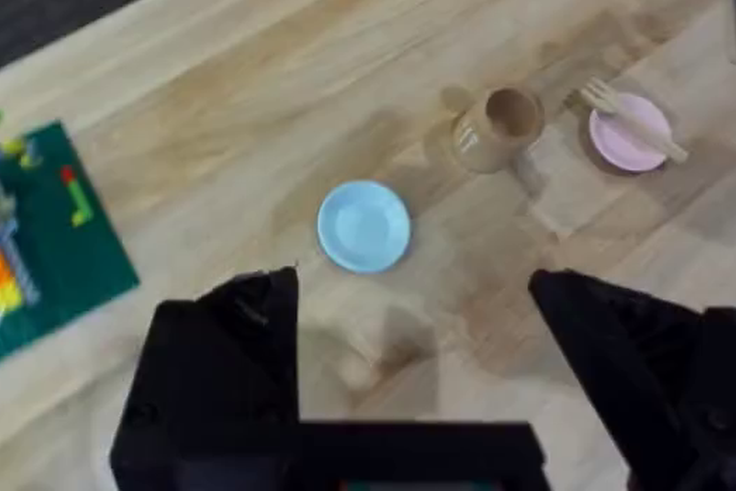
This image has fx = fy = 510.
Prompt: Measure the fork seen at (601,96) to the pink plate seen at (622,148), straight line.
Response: 53 millimeters

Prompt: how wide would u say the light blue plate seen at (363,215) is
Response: Close to 79 millimeters.

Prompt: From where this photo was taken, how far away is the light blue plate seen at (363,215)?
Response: 442 millimeters from the camera.

